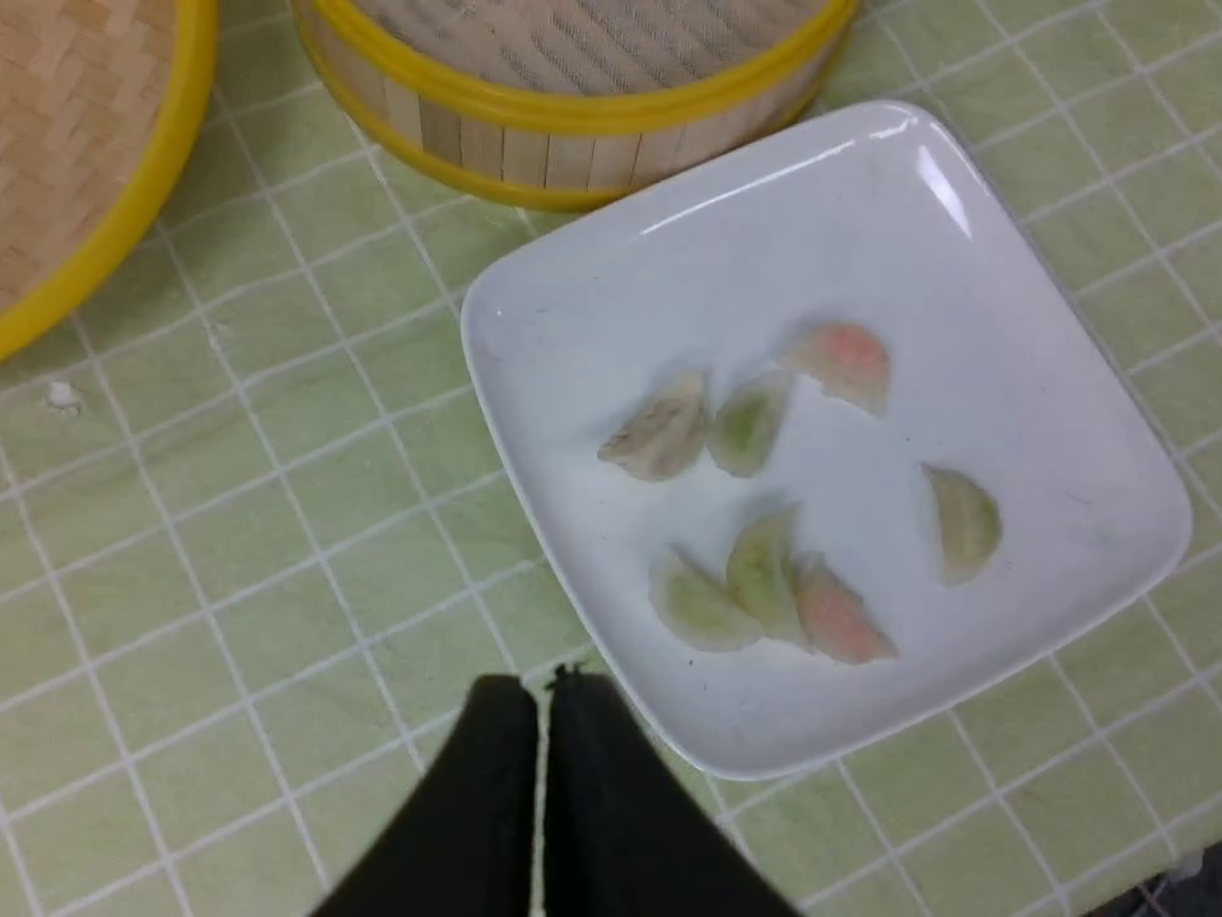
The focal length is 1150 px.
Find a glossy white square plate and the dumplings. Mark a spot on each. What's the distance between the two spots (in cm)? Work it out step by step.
Glossy white square plate: pixel (1076, 434), depth ≈ 46.7 cm
Dumplings: pixel (763, 575), depth ≈ 44.4 cm
Difference across the image ≈ 14.2 cm
Depth difference = 46.7 − 44.4 = 2.3 cm
Straight-line distance = √(difference across the image² + depth difference²) = √(14.2² + 2.3²) = 14.4 cm
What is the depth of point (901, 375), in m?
0.47
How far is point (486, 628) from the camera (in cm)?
44.2
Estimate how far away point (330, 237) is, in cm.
48.7
